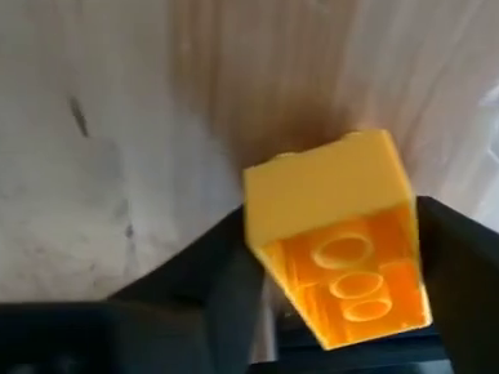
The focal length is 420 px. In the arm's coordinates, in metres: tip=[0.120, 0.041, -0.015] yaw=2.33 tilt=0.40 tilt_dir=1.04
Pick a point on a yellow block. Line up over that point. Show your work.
Yellow block: at (333, 248)
Going straight down, the gripper lands at: (342, 213)
Error right in the image ≈ -0.007 m
Error up in the image ≈ 0.016 m, ignoring height (the point only appears below the landing spot because of the viewpoint)
Image right, in the arm's axes = (cos(yaw), sin(yaw)) = (cos(2.33), sin(2.33)) = (-0.688, 0.725)
Image up, in the arm's axes = (-sin(yaw), cos(yaw)) = (-0.725, -0.688)
Move = error right × image right + error up × image up = -0.007 × (-0.688, 0.725) + 0.016 × (-0.725, -0.688) = (-0.007, -0.016) m
New position = tip + move = (0.120, 0.041) + (-0.007, -0.016) = (0.113, 0.025) m
Length of the move = √((-0.007)² + (-0.016)²) = 0.017 m
Already lined up (within 0.02 m)? 0.017 < 0.02, so yes
